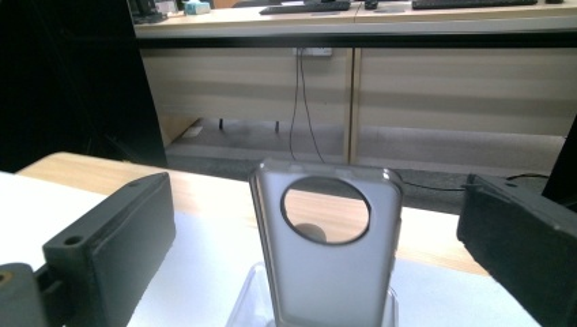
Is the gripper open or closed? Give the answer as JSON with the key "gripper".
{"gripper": "open"}

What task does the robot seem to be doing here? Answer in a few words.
Picking up or placing a phone case

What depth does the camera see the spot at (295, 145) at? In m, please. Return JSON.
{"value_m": 1.87}

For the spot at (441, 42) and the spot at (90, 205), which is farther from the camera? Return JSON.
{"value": "spot at (441, 42)"}

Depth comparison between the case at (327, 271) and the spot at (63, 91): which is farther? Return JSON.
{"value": "spot at (63, 91)"}

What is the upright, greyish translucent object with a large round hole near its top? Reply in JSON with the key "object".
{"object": "phone case"}

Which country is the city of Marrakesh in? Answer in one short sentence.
Marrakesh is in Morocco.

